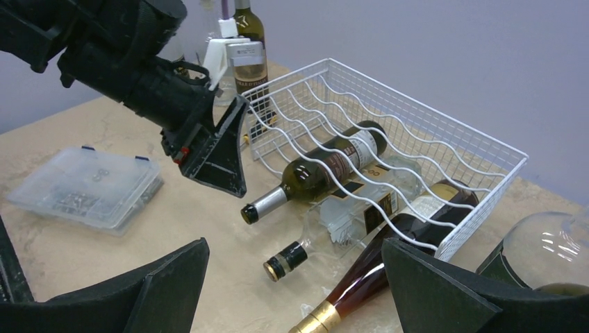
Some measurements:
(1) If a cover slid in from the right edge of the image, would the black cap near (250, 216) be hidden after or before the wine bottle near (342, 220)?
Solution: after
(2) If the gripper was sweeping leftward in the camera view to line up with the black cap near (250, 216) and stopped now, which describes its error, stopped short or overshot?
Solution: stopped short
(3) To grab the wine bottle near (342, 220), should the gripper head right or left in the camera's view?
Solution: right
